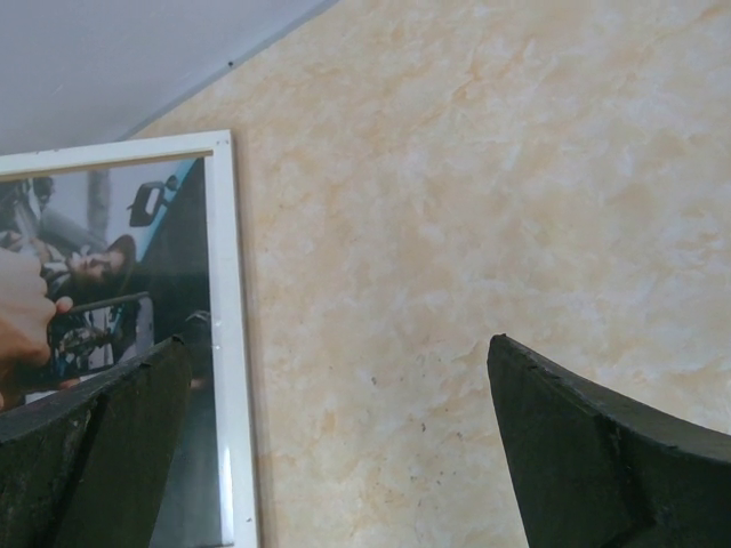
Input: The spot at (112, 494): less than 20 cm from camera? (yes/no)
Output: Yes
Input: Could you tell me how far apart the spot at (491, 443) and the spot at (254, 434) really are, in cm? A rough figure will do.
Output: 22 cm
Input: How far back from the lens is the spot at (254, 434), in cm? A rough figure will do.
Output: 46 cm
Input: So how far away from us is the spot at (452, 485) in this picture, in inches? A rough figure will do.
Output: 15 in
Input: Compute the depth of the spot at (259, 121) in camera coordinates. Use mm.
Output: 551 mm
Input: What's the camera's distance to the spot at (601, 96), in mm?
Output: 380 mm
